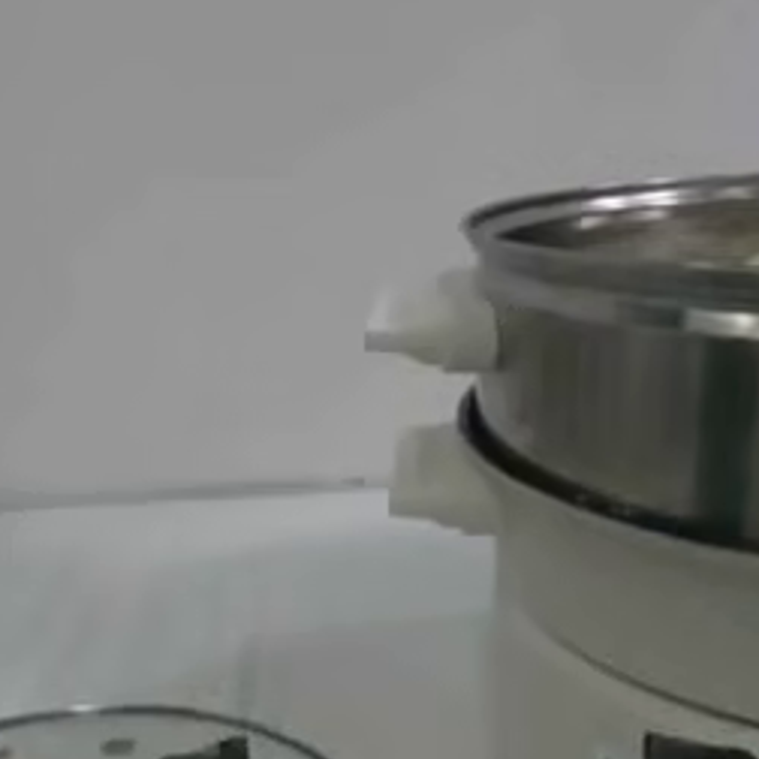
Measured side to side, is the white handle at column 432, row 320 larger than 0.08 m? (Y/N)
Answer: N
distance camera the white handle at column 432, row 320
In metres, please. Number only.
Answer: 0.333
